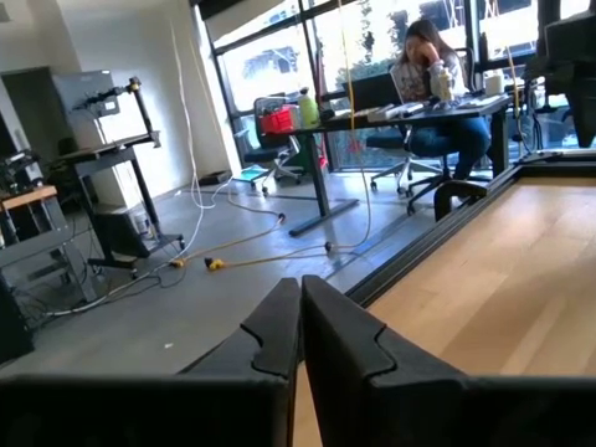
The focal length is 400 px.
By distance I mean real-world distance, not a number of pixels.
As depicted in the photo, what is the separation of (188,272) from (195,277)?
0.473 feet

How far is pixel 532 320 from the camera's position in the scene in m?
0.389

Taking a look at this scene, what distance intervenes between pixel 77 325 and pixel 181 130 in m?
2.985

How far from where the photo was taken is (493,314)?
409 millimetres

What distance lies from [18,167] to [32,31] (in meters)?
2.773

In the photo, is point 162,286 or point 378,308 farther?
point 162,286

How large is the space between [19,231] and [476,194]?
2.815 metres

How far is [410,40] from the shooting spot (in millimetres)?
2425

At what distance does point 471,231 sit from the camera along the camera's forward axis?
0.595 metres

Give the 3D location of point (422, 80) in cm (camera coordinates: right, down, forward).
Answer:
(72.6, -84.2, 242.8)

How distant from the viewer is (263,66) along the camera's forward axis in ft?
14.174

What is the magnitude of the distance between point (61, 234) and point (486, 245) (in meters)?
2.640

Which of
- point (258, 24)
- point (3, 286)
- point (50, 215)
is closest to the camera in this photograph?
point (3, 286)

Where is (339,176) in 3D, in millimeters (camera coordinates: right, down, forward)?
(397, -456, 4004)

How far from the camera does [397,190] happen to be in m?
3.403

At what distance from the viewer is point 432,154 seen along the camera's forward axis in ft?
8.051

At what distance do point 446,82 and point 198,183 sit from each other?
11.340ft

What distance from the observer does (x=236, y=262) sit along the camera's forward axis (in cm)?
271.8

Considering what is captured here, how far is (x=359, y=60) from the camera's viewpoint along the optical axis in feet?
11.823

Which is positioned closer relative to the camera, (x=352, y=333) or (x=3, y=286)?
(x=352, y=333)

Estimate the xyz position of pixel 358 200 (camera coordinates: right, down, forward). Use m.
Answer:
(0.480, -0.186, 3.328)

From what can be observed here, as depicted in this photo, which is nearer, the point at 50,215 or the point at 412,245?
the point at 412,245

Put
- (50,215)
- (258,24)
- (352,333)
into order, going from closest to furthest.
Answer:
(352,333) → (50,215) → (258,24)
